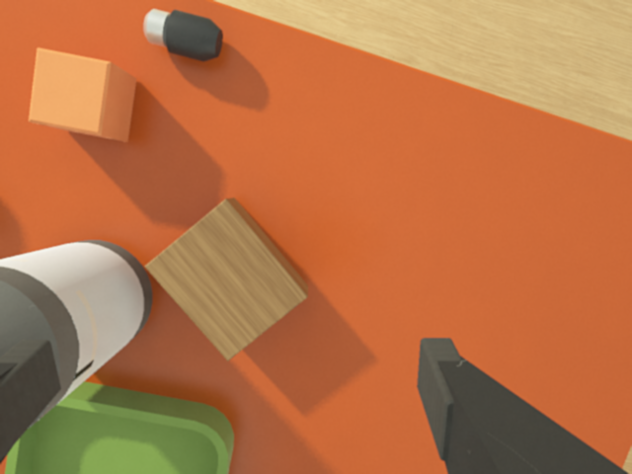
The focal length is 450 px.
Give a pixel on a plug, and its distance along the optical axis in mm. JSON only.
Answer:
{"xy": [184, 34], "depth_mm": 240}

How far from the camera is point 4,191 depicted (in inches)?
10.59

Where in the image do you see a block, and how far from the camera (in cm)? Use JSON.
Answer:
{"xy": [229, 277], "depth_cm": 24.7}

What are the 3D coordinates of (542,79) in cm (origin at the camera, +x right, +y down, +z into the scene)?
(52.3, -36.4, 104.9)

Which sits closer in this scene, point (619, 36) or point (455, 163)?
point (455, 163)

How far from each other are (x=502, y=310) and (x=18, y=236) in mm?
298

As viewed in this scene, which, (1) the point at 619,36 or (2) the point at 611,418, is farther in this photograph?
(1) the point at 619,36

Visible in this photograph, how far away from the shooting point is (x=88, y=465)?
0.936 ft

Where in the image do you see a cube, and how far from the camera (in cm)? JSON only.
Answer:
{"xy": [82, 95], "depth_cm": 22.8}

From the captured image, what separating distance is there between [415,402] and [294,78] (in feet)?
0.696

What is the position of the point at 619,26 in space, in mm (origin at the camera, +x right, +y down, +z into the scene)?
(694, -482, 1039)

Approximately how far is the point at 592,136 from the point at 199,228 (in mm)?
236

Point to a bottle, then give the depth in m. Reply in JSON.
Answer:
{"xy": [74, 305], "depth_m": 0.192}

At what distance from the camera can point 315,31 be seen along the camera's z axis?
102.9cm

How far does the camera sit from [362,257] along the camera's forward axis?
0.909 ft

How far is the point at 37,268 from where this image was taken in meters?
0.194

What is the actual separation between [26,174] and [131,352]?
0.123 meters

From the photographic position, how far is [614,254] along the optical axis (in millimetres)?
280

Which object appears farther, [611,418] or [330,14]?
[330,14]

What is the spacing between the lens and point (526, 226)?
27.7cm

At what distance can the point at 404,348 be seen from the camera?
0.284 metres
